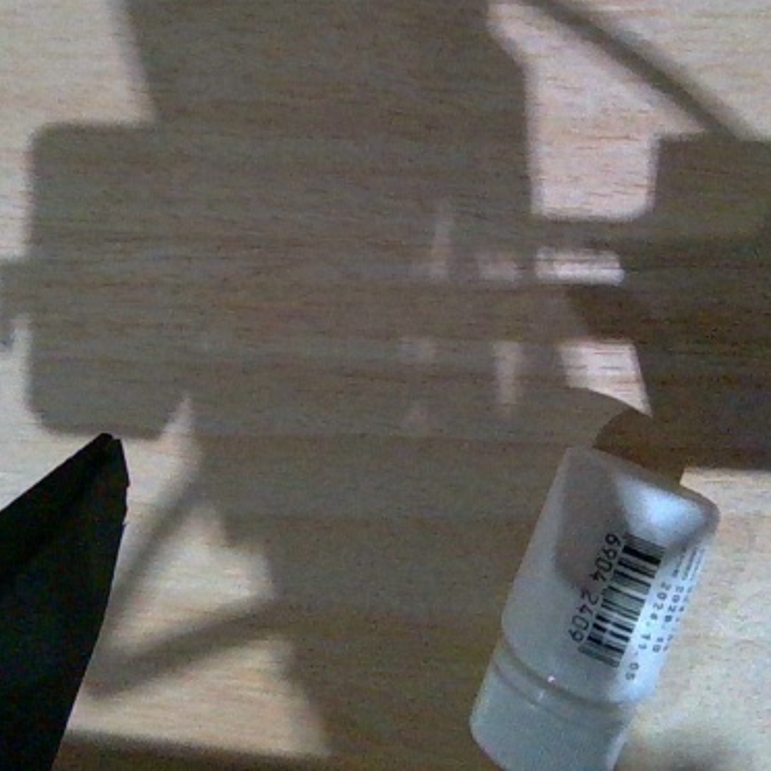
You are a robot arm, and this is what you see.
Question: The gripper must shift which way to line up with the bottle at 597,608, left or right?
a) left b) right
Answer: b)

